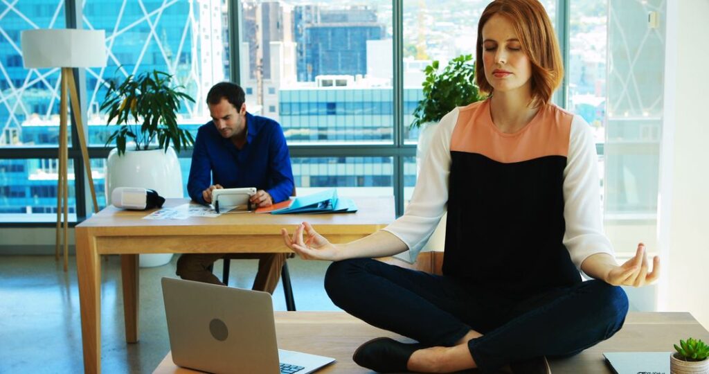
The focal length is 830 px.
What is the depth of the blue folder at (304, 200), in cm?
324.8
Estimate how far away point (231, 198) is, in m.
3.289
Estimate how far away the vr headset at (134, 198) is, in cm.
332.2
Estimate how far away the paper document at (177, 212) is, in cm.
325.0
